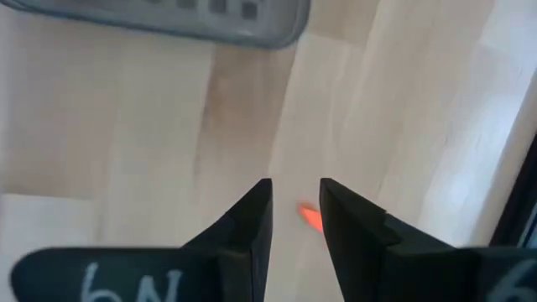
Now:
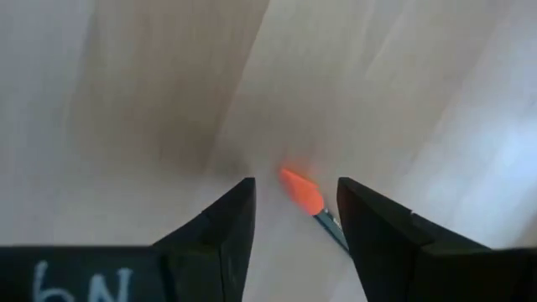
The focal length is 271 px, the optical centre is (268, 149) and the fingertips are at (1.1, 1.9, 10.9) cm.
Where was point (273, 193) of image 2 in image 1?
[296, 221]
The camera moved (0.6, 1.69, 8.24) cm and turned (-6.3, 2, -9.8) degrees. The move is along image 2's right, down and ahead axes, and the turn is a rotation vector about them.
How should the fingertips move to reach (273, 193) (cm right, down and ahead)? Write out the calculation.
Match in image 1: (296, 221)
Lens distortion: small
With the camera's turn undone = (296, 221) rotated by (6.3, -2, 9.8) degrees = (276, 193)
Shift in x = 276 - 273 = 3 px, too small to triangulate
Depth by eye: about 12.0 cm
Right of the camera = (x - centre x) * depth / focal length = (273 - 268) * 12.0 / 271 = 0.2 cm
Down from the camera = (y - centre y) * depth / focal length = (193 - 149) * 12.0 / 271 = 1.9 cm
From the fingertips = (right, down, depth) - fingertips = (0.2, 1.9, 12.0) - (1.1, 1.9, 10.9) = (-0.9, 0.0, 1.1) cm
Between the fingers? maybe
